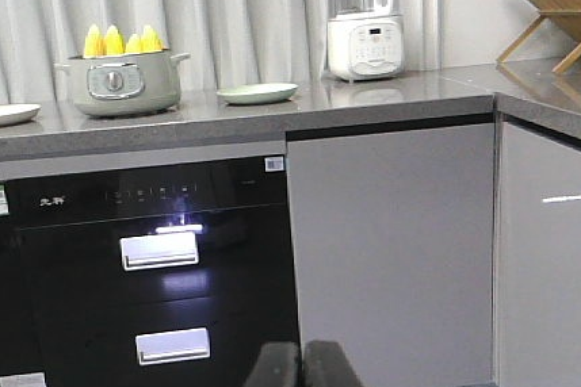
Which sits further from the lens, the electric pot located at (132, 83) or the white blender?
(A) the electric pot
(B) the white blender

(B)

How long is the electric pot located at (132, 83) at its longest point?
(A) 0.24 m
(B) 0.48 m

(A)

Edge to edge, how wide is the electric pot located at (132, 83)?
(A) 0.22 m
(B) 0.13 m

(B)

